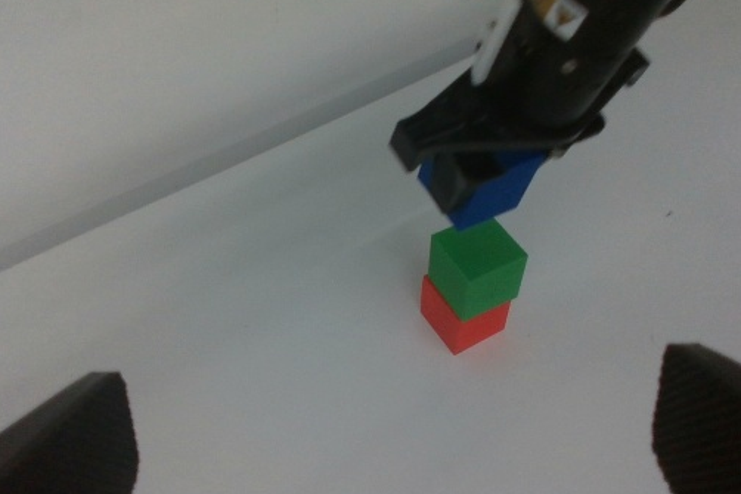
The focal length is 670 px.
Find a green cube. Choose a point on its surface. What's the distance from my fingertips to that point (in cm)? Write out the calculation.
Where the fingertips would meet: at (392, 408), depth ≈ 11.9 cm
Green cube: at (477, 257), depth ≈ 45.9 cm
Ahead = object depth - fingertip depth = 45.9 - 11.9 = 34.0 cm
Right of the fingertips ≈ 6.9 cm
Down from the fingertips ≈ -2.2 cm
Distance = √(ahead² + right² + down²) = √(34.0² + 6.9² + (-2.2)²) = 34.8 cm
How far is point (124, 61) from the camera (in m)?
0.608
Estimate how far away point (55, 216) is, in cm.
67.0
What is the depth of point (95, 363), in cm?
53.1
